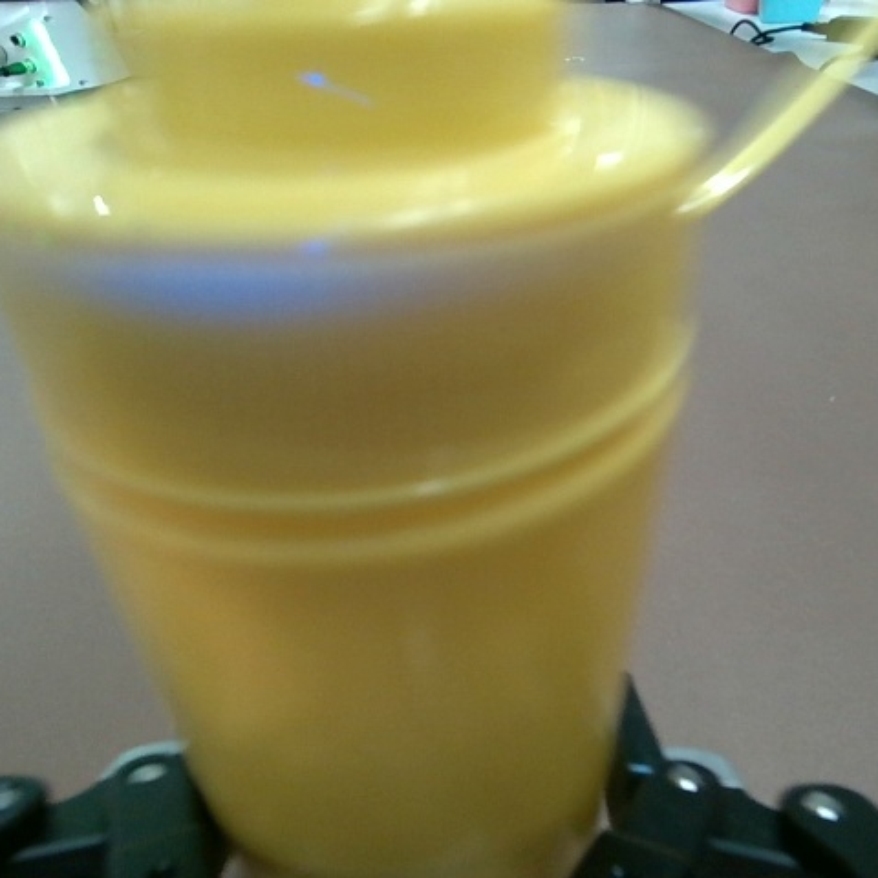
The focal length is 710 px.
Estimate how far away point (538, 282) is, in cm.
22.2
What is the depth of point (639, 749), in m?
0.120
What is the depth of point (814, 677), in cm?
19.6
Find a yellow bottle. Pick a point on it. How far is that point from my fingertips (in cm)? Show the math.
Where the fingertips would meet: at (442, 699), depth ≈ 16.4 cm
Yellow bottle: at (341, 275), depth ≈ 16.5 cm
Forward = object depth − fingertip depth = 16.5 − 16.4 = 0.1 cm
Right of the fingertips ≈ -2.4 cm
Down from the fingertips ≈ -9.9 cm
Distance = √(forward² + right² + down²) = √(0.1² + (-2.4)² + (-9.9)²) = 10.2 cm
